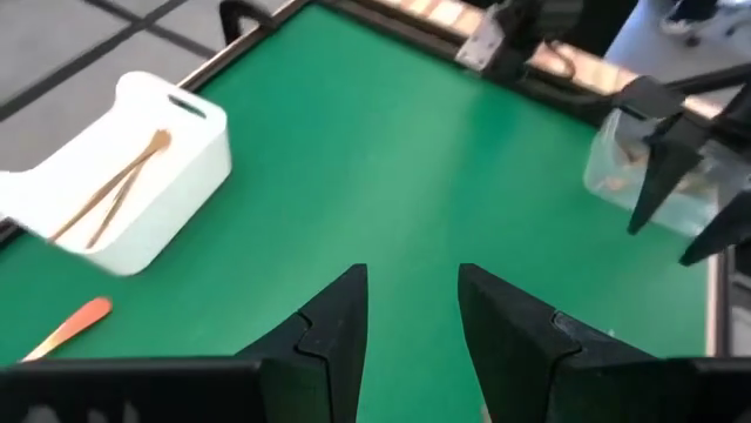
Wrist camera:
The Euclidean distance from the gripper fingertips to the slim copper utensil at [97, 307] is 39.7 cm.
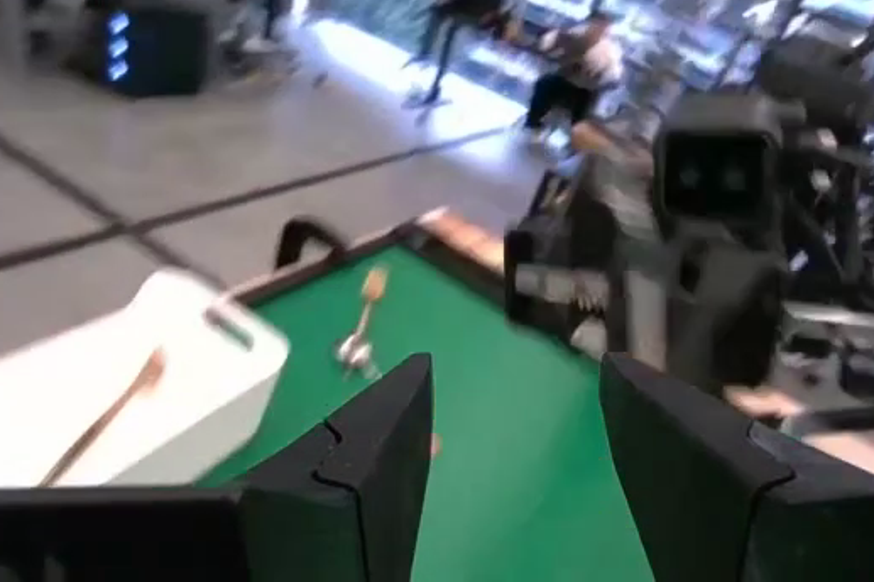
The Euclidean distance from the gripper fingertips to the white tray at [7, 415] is 41.8 cm.
